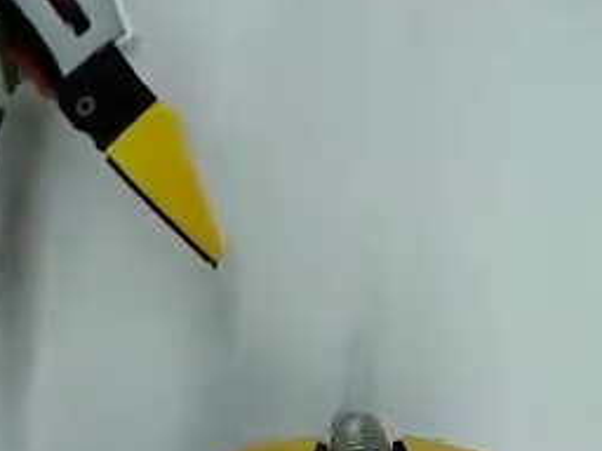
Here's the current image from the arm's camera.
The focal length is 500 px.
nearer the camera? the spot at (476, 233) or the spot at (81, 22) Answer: the spot at (81, 22)
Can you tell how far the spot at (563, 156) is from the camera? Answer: ~20.4 cm
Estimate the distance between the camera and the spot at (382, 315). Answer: ~18.4 cm
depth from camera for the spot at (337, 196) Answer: ~20.2 cm
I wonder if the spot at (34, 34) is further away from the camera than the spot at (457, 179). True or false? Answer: false
